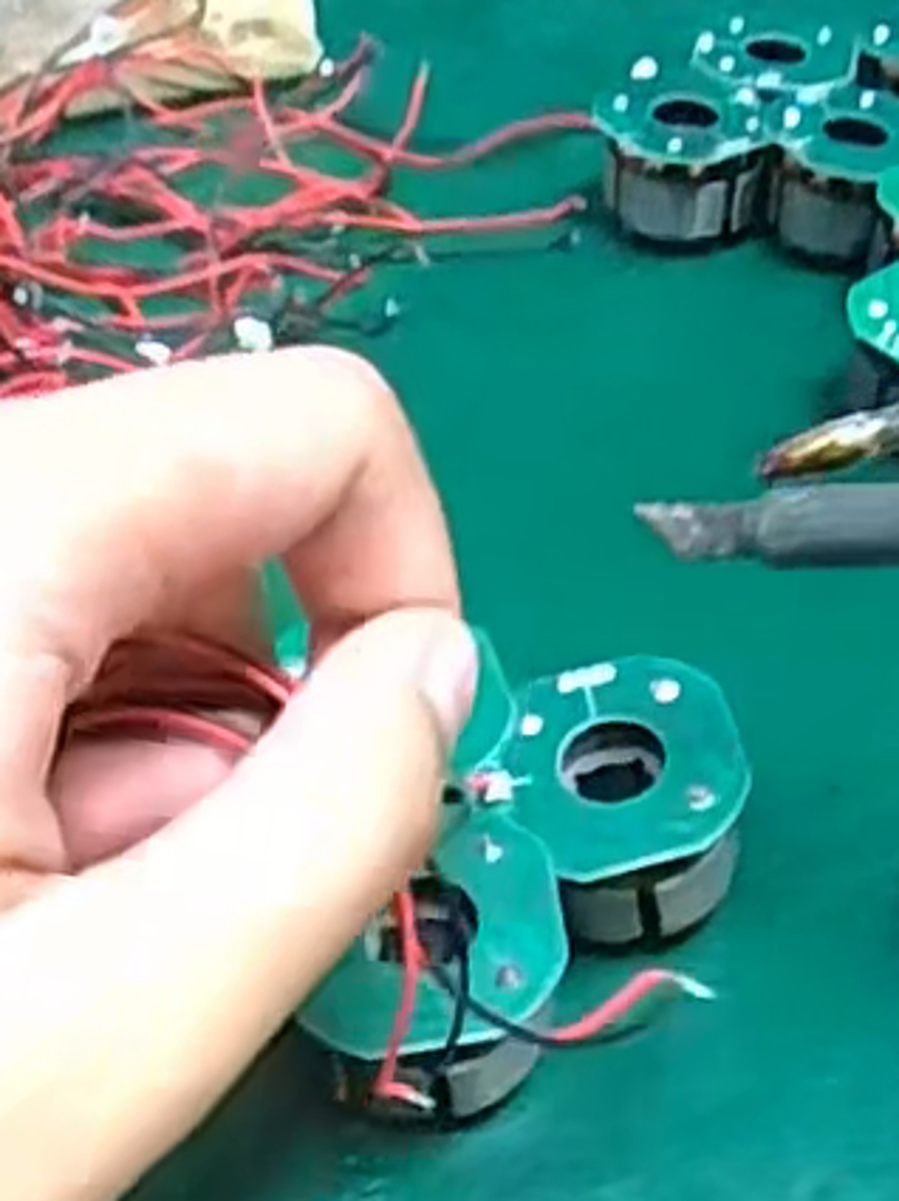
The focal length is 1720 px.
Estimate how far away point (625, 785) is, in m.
0.196
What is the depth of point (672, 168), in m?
0.300
